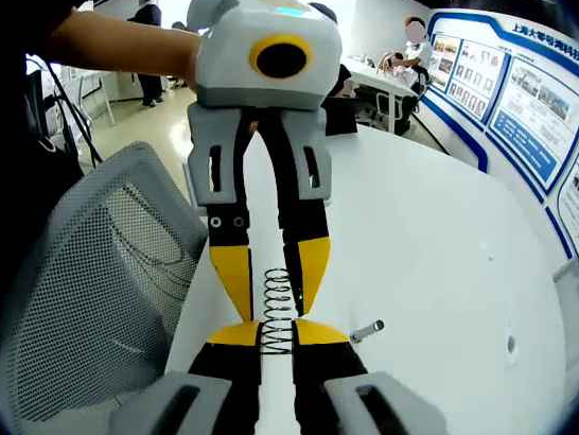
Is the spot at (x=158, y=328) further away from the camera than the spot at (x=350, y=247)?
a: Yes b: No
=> b
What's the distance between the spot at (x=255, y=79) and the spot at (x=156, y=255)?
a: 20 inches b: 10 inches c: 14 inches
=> b
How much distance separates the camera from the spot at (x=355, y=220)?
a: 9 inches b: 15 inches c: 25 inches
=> b
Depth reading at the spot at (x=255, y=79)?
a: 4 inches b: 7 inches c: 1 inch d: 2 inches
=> a
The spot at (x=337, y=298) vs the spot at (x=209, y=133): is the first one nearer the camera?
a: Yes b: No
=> b
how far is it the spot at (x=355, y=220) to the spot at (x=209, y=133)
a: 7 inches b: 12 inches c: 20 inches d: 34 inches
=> b
